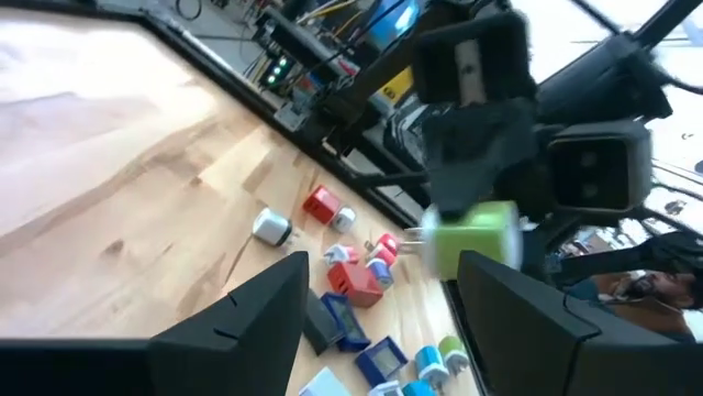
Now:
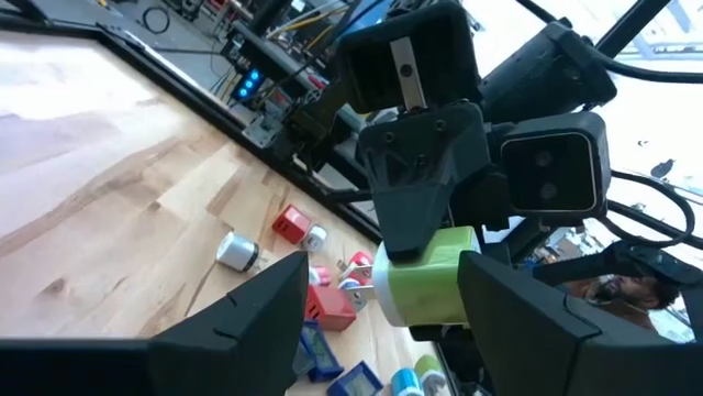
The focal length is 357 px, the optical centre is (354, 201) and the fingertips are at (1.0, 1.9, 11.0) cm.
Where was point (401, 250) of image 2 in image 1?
[452, 210]
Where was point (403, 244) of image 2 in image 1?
[453, 207]
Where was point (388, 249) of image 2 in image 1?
[441, 208]
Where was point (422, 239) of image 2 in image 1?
[467, 206]
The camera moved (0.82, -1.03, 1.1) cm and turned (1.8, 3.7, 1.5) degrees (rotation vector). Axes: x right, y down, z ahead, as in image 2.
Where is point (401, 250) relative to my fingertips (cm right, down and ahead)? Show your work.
Same point in image 1: (452, 210)
Lens distortion: small
Without the rotation = (452, 210) rotated by (-1.8, -3.7, -1.5) degrees = (428, 219)
Shift in y = 219 - 250 = -31 px
Pixels from centre = 219 - 201 = 18 px
Depth = (focal length * move down - pixels from centre * move ahead) / shift = (357 * (-1.03) - 18 * 1.1) / (-31) = (-367.71 - 19.8) / (-31) = -387.51 / (-31) = 12.5 cm
Right of the camera = (x - centre x) * depth / focal length = (401 - 354) * 12.5 / 357 = 1.6 cm
Down from the camera = (y - centre y) * depth / focal length = (250 - 201) * 12.5 / 357 = 1.7 cm
Offset = (right, down, depth) - fingertips = (1.6, 1.7, 12.5) - (1.0, 1.9, 11.0) = (0.6, -0.2, 1.5) cm
Would closing now pinch that exact spot? no
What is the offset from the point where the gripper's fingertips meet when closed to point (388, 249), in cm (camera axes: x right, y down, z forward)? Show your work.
Same point in image 1: (441, 208)
Lens distortion: small
Without the rotation = (441, 208) rotated by (-1.8, -3.7, -1.5) degrees = (417, 217)
Shift in y = 217 - 249 = -32 px
Pixels from centre = 217 - 201 = 16 px
Depth = (focal length * move down - pixels from centre * move ahead) / shift = (357 * (-1.03) - 16 * 1.1) / (-32) = (-367.71 - 17.6) / (-32) = -385.31 / (-32) = 12.0 cm
Right of the camera = (x - centre x) * depth / focal length = (388 - 354) * 12.0 / 357 = 1.1 cm
Down from the camera = (y - centre y) * depth / focal length = (249 - 201) * 12.0 / 357 = 1.6 cm
Offset = (right, down, depth) - fingertips = (1.1, 1.6, 12.0) - (1.0, 1.9, 11.0) = (0.1, -0.3, 1.0) cm
Would closing now pinch that exact spot? maybe
